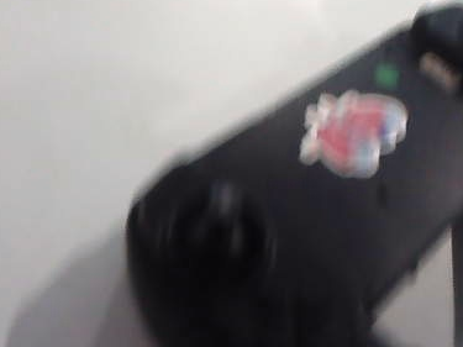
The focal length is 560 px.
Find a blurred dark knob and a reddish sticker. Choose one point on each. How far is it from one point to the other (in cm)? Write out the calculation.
Blurred dark knob: at (225, 221), depth ≈ 16.4 cm
Reddish sticker: at (354, 131), depth ≈ 21.9 cm
Gap in the image plane ≈ 5.4 cm
Depth gap = 21.9 - 16.4 = 5.5 cm
Total distance = sqrt(gap in the image plane^2 + depth gap^2) = sqrt(5.4^2 + 5.5^2) = 7.7 cm
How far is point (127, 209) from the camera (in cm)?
20.3
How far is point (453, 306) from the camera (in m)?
0.223
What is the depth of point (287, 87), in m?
0.261
